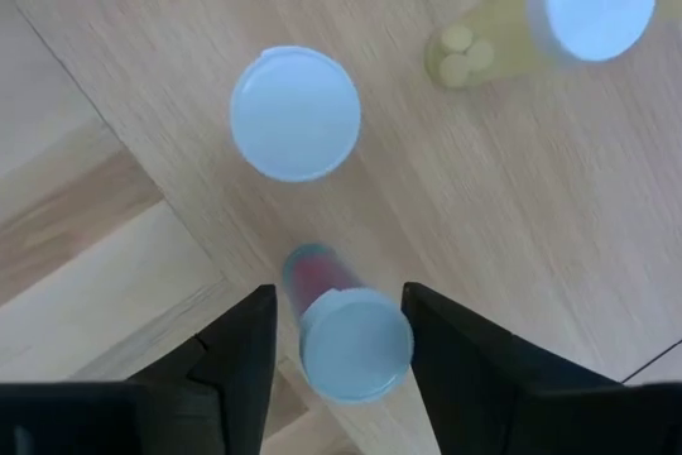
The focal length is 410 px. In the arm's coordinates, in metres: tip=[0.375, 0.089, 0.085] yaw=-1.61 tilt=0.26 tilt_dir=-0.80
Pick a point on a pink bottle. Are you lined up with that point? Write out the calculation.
Pink bottle: at (339, 331)
Spot straight below the gripper: (339, 302)
Offset right in the picture ≈ -0.007 m
Offset up in the picture ≈ 0.002 m
Picture right, in the arm's axes = (cos(yaw), sin(yaw)) = (cos(-1.61), sin(-1.61)) = (-0.039, -0.999)
Picture up, in the arm's axes = (-sin(yaw), cos(yaw)) = (0.999, -0.039)
Move = offset right × picture right + offset up × picture up = -0.007 × (-0.039, -0.999) + 0.002 × (0.999, -0.039) = (0.002, 0.007) m
Goal = tip + move = (0.375, 0.089) + (0.002, 0.007) = (0.377, 0.096) m
Distance to move = √(0.002² + 0.007²) = 0.007 m
Lined up (within 0.02 m)? 0.007 < 0.02, so yes
